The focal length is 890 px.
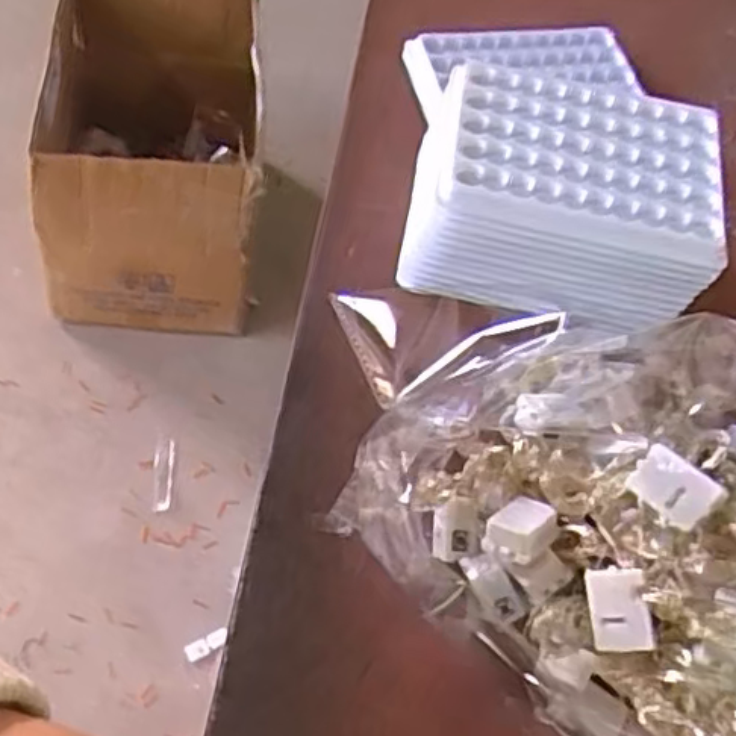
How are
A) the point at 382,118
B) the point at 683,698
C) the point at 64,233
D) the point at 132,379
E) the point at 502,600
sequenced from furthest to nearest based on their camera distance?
the point at 132,379 → the point at 64,233 → the point at 382,118 → the point at 502,600 → the point at 683,698

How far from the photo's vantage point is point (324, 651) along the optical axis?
348 millimetres

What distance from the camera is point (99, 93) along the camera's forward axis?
1.35 meters

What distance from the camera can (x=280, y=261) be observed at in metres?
1.42

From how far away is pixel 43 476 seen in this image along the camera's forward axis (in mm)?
1096

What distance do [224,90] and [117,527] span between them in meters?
0.69

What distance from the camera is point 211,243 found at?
1.10m

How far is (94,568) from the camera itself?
42.30 inches

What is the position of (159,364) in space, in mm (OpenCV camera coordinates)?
(-298, -6, 1229)

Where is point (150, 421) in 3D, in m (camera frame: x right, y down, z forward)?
(-0.302, 0.073, 1.190)

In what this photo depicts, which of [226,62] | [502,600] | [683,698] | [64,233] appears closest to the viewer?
[683,698]

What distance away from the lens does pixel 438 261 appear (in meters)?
0.43

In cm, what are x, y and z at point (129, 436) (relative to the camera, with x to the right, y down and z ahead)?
(-32.9, 9.3, 117.8)

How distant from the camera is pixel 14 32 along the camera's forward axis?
149.0cm

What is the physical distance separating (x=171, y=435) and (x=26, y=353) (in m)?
0.23

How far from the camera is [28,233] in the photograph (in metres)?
1.29

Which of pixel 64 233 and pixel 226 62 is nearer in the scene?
pixel 64 233

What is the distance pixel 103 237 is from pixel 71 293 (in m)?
0.14

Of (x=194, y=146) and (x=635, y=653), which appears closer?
(x=635, y=653)

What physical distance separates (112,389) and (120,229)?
0.24m

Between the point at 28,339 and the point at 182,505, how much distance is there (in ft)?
1.06

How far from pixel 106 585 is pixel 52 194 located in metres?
0.49

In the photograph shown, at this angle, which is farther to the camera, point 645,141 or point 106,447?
point 106,447
